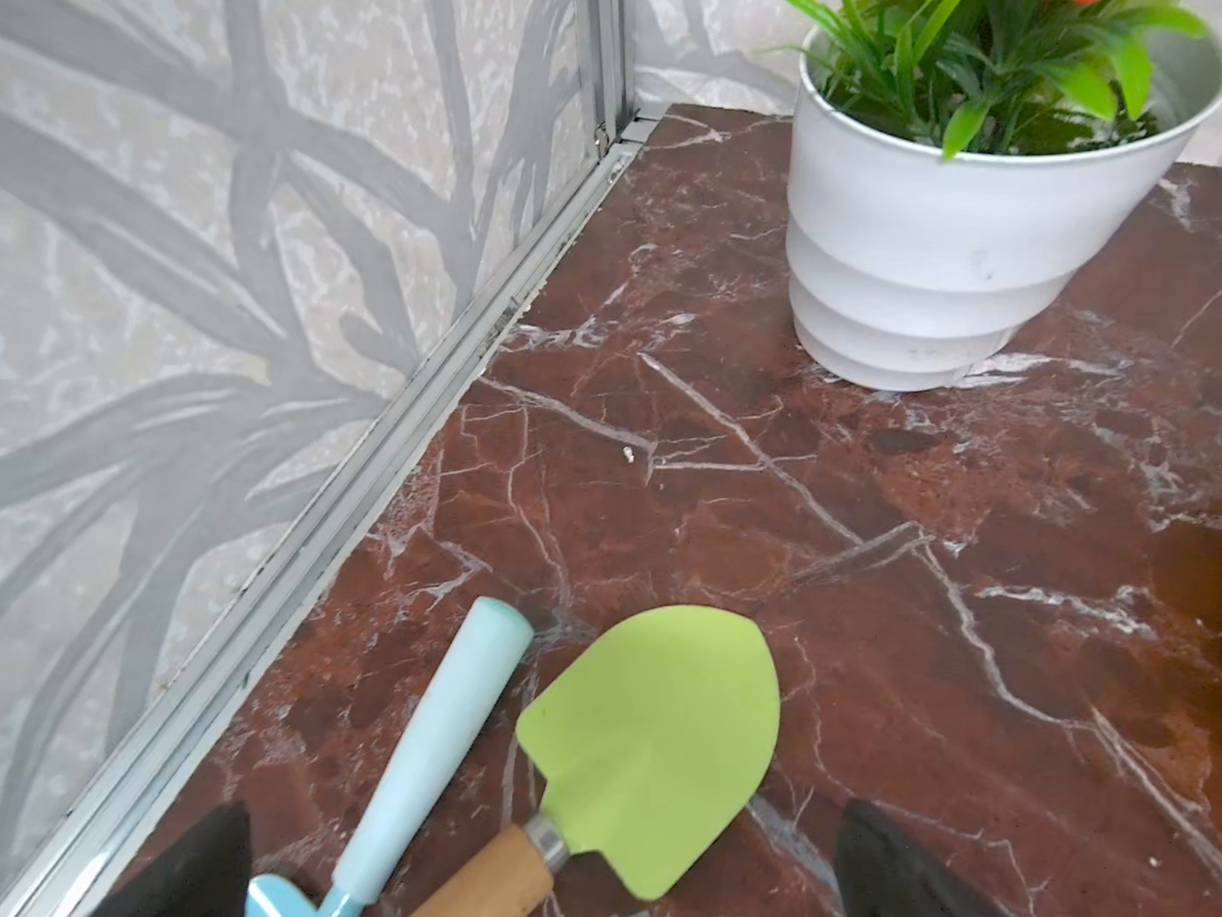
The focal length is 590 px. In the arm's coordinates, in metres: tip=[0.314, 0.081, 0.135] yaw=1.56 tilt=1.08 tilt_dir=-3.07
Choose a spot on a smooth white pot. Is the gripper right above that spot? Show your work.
Smooth white pot: at (933, 250)
Spot straight below the gripper: (594, 898)
Offset right in the picture ≈ 0.135 m
Offset up in the picture ≈ 0.173 m
Picture right, in the arm's axes = (cos(yaw), sin(yaw)) = (cos(1.56), sin(1.56)) = (0.011, 1.000)
Picture up, in the arm's axes = (-sin(yaw), cos(yaw)) = (-1.000, 0.011)
Move = offset right × picture right + offset up × picture up = 0.135 × (0.011, 1.000) + 0.173 × (-1.000, 0.011) = (-0.172, 0.137) m
Goal = tip + move = (0.314, 0.081) + (-0.172, 0.137) = (0.142, 0.218) m
Distance to move = √((-0.172)² + 0.137²) = 0.220 m
Lined up (within 0.02 m)? 0.220 ≥ 0.02, so no
